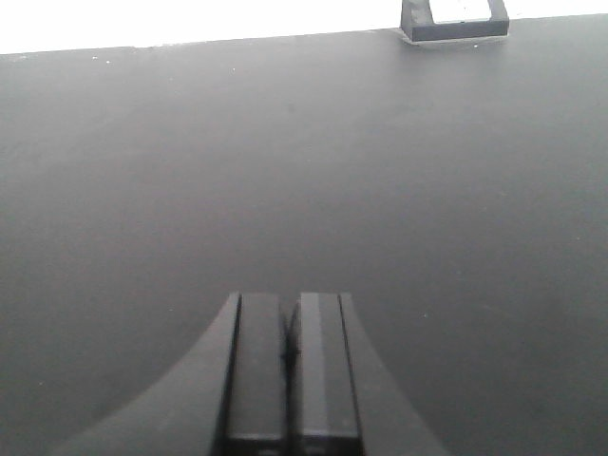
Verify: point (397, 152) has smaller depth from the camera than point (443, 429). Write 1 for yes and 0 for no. 0
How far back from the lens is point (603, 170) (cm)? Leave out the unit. 40.4
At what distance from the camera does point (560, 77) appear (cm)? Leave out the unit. 58.6
